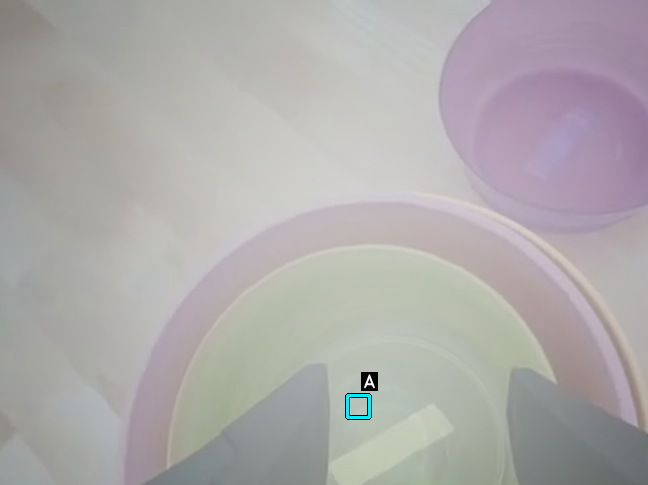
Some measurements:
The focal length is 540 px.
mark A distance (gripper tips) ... 82 mm
